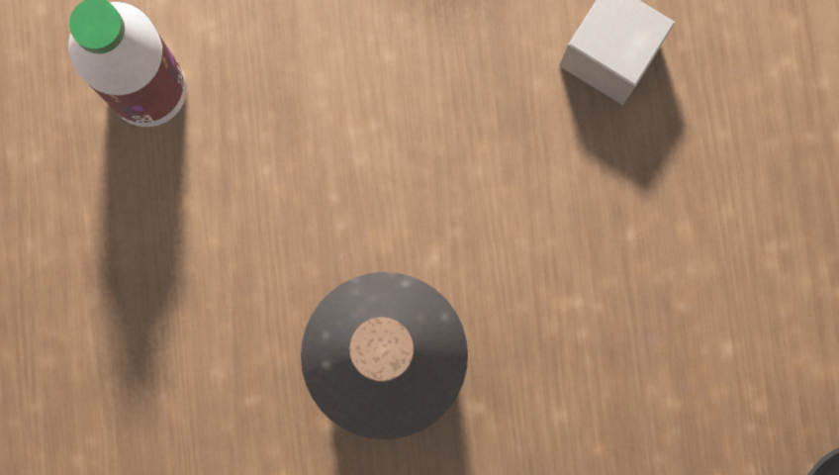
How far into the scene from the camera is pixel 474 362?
1019 millimetres

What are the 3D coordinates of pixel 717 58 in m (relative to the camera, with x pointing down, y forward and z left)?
(-0.124, 1.044, -0.208)

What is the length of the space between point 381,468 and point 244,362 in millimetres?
117

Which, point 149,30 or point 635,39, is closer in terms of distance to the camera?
point 149,30

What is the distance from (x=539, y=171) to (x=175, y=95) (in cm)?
25.3

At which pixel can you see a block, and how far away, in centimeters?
(615, 46), 98.2 centimeters

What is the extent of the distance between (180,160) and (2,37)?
0.153 m

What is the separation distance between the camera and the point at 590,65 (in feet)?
3.270

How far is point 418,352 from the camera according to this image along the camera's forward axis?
0.737 m

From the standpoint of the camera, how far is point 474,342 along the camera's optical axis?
1020mm

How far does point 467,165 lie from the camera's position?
103.4 centimetres

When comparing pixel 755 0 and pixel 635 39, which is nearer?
pixel 635 39

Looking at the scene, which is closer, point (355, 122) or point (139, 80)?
point (139, 80)

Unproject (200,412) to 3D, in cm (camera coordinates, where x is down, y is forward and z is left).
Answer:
(11.8, 101.4, 14.8)

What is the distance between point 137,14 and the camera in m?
0.912

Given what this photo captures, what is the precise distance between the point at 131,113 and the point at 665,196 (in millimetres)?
366

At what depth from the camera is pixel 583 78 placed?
1.035 m

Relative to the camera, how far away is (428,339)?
2.461 feet
